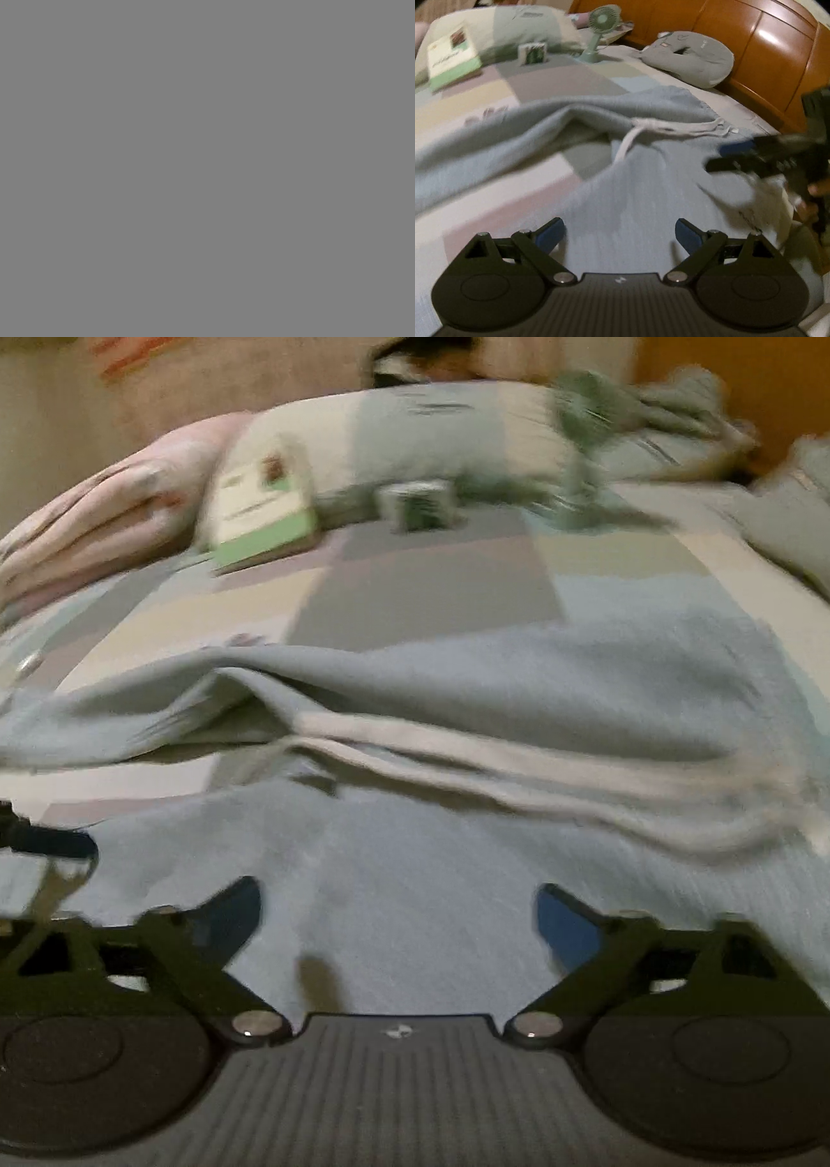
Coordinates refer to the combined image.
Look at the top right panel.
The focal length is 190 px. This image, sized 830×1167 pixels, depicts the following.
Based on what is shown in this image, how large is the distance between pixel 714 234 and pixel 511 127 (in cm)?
22.4

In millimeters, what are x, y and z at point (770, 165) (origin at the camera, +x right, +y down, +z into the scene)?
(134, -9, 135)

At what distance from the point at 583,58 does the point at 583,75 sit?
0.162 m

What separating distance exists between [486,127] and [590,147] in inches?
5.35

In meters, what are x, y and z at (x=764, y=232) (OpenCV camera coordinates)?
(0.202, 0.081, 0.206)

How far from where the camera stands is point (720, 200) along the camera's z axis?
0.231 metres

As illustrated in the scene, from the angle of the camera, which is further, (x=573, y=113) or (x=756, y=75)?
(x=756, y=75)

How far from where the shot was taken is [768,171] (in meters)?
0.138

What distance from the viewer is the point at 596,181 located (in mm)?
185

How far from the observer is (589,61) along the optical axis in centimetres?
53.9

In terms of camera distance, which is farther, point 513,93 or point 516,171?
point 513,93

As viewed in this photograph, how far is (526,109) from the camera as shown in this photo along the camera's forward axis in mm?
199

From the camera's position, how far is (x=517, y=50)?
46.8 cm

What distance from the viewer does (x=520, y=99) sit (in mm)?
311

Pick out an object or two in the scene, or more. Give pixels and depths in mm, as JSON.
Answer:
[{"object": "glossy orange wooden headboard", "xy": [752, 39], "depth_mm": 489}]

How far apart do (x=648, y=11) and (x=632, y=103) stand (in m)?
0.915

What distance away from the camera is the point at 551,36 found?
0.503m

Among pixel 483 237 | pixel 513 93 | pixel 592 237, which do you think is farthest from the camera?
pixel 513 93
